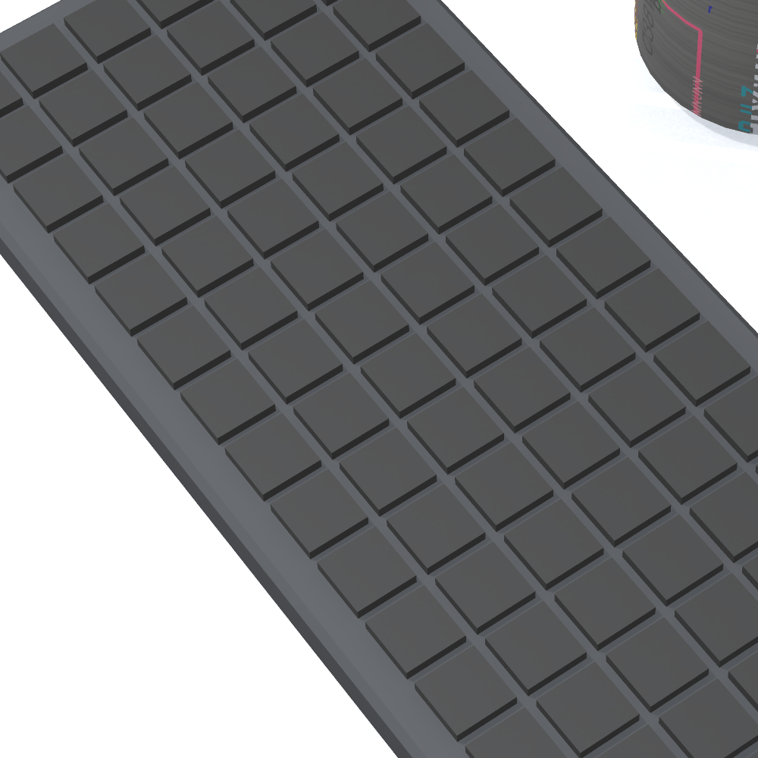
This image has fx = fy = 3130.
Say the depth of the keyboard @ 404,363. No need to be exact.
73 centimetres
Compute the depth of the point at 534,711 in camera coordinates. No need to be exact.
68 centimetres
Length of the straight line joining the keyboard @ 404,363 and the point at 451,681? No need to be exact.
8 centimetres
Can you measure the point at 471,577 to the point at 534,711? No need to be exact.
4 centimetres
Estimate the real-world distance between the point at 559,611 and the point at 205,455. No need to be exact.
9 centimetres
Could you estimate how far the point at 398,71 is from the camera? No need to be exact.
78 centimetres
How far is the point at 471,577 from me, looking through this camera? No need to be exact.
70 centimetres
Estimate how far from the lens the point at 451,681 is. No need to be exact.
68 centimetres
